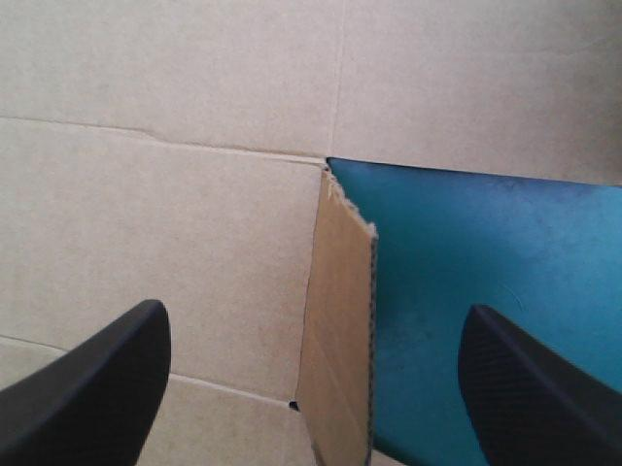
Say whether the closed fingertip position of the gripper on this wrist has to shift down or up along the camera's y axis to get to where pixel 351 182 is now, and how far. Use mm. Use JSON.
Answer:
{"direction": "up", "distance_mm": 43}

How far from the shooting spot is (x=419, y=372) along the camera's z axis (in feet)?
0.624

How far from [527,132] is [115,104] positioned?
0.555 feet

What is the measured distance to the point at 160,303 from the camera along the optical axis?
116mm

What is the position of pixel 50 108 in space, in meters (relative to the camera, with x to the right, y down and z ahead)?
(-0.118, -0.046, 0.220)

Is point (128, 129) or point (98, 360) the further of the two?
point (128, 129)

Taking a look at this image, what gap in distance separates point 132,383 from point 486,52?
0.516ft

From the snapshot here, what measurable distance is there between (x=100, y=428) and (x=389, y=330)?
0.126 metres

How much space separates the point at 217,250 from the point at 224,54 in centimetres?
8.2

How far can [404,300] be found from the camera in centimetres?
19.0

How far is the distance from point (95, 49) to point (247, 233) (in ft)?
0.346

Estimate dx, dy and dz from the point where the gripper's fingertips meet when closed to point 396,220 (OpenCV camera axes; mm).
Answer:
(33, -28, 66)

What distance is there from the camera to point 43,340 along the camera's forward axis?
23.0 cm

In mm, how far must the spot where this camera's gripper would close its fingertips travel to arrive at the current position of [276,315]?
83

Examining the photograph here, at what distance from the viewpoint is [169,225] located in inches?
8.31

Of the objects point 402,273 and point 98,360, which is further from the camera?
point 402,273

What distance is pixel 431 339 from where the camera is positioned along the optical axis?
7.41 inches

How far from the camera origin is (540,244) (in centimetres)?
17.6

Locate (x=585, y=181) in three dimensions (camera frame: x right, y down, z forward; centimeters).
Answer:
(9.8, -1.0, 17.1)

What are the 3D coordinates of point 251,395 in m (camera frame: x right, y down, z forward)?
(-0.025, 0.080, 0.208)

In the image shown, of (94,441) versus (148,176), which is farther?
(148,176)

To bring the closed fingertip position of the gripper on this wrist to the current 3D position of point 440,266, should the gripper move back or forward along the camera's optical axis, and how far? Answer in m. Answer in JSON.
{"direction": "forward", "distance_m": 0.063}

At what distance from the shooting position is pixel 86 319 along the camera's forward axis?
0.224 meters

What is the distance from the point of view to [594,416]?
73 mm
